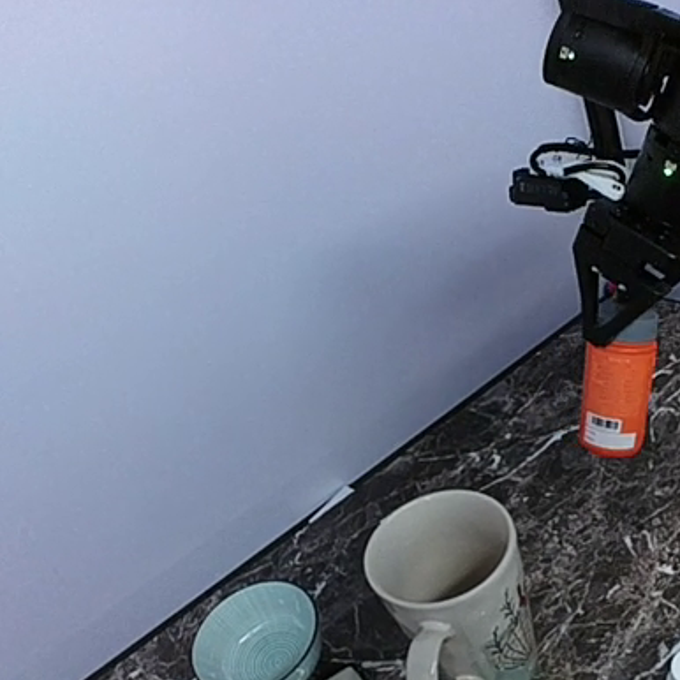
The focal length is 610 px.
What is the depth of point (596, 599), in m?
0.442
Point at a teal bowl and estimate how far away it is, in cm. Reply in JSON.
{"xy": [254, 652], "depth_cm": 45.3}
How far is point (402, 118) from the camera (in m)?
0.586
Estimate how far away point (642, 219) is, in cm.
34.1
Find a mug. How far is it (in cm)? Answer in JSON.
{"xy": [443, 564], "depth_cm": 40.3}
